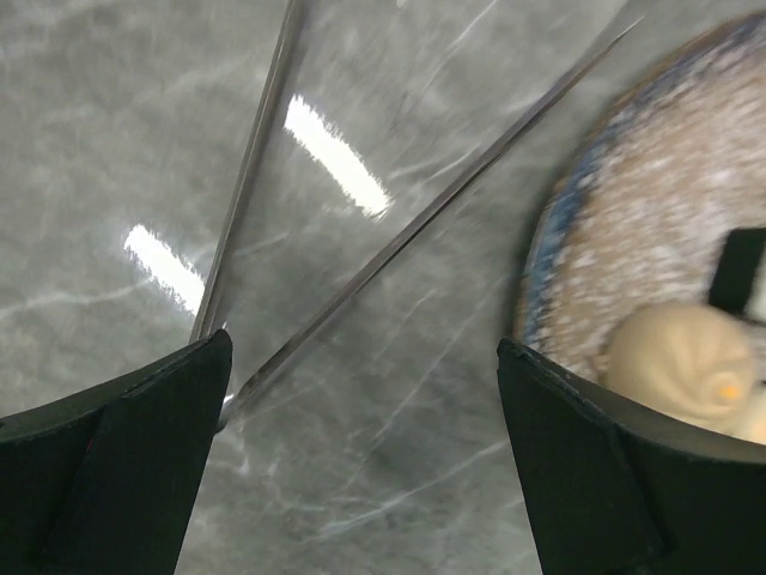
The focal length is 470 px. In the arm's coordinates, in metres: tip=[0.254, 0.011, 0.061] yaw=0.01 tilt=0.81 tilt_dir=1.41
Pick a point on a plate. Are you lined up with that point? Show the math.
Plate: at (563, 228)
Where the gripper would land if lowered vertically: (347, 321)
Offset right in the picture ≈ 0.085 m
Offset up in the picture ≈ 0.039 m
Picture right, in the arm's axes = (cos(yaw), sin(yaw)) = (cos(0.01), sin(0.01)) = (1.000, 0.010)
Picture up, in the arm's axes = (-sin(yaw), cos(yaw)) = (-0.010, 1.000)
Move = offset right · picture right + offset up · picture up = 0.085 · (1.000, 0.010) + 0.039 · (-0.010, 1.000) = (0.085, 0.040) m
Target = tip + move = (0.254, 0.011) + (0.085, 0.040) = (0.339, 0.051) m
Distance to move = √(0.085² + 0.040²) = 0.094 m
Lined up (within 0.02 m)? 0.094 ≥ 0.02, so no
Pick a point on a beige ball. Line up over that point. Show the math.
Beige ball: at (682, 359)
Where the gripper would land if lowered vertically: (347, 321)
Offset right in the picture ≈ 0.126 m
Offset up in the picture ≈ -0.011 m
Picture right, in the arm's axes = (cos(yaw), sin(yaw)) = (cos(0.01), sin(0.01)) = (1.000, 0.010)
Picture up, in the arm's axes = (-sin(yaw), cos(yaw)) = (-0.010, 1.000)
Move = offset right · picture right + offset up · picture up = 0.126 · (1.000, 0.010) + (-0.011) · (-0.010, 1.000) = (0.126, -0.010) m
Target = tip + move = (0.254, 0.011) + (0.126, -0.010) = (0.380, 0.001) m
Distance to move = √(0.126² + (-0.010)²) = 0.126 m
Lined up before moving (within 0.02 m)? 0.126 ≥ 0.02, so no
